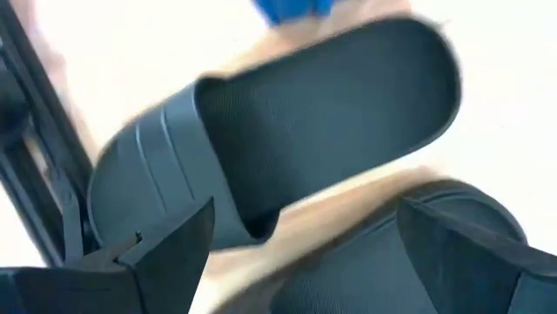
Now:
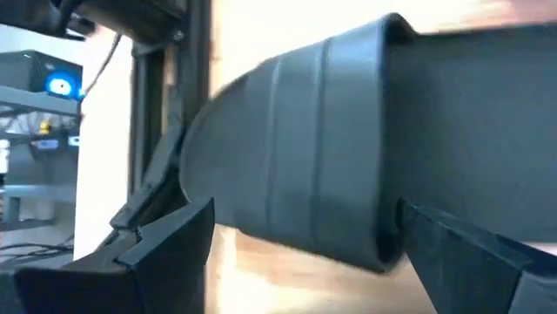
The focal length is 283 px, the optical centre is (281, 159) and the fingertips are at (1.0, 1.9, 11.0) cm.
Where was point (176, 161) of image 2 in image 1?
[86, 230]
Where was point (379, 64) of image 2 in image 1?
[198, 112]
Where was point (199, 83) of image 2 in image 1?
[75, 157]
